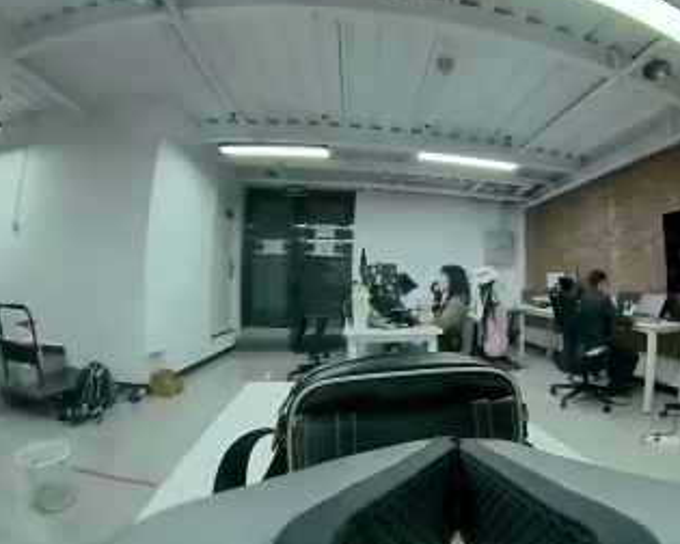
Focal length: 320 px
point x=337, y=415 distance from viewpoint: 11.6 in
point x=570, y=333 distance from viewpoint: 87.2 in
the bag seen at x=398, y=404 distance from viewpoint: 12.0 in
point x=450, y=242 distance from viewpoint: 192.0 in
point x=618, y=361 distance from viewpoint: 82.0 in
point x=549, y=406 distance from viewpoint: 88.6 in
